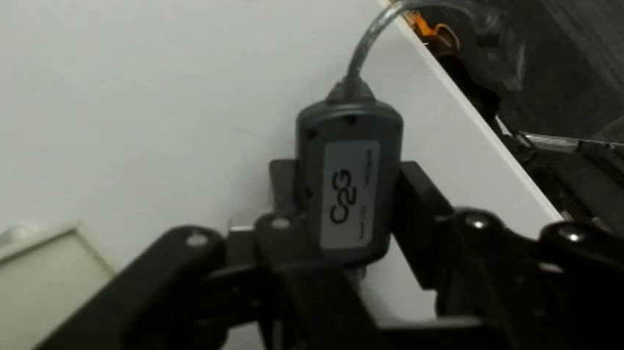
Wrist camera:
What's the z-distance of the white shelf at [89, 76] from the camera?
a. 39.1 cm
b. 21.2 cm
b
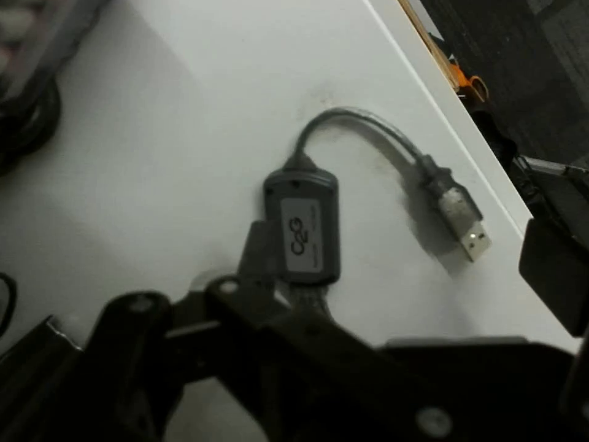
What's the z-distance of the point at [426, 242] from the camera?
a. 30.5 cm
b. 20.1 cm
b
